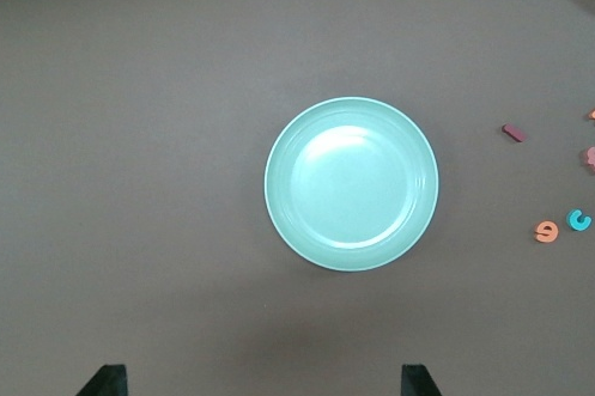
To fit around the green plate @ [351, 175], the fingers should spread 0.196 meters.
The range from the camera to the green plate @ [351, 175] is 0.542 meters.
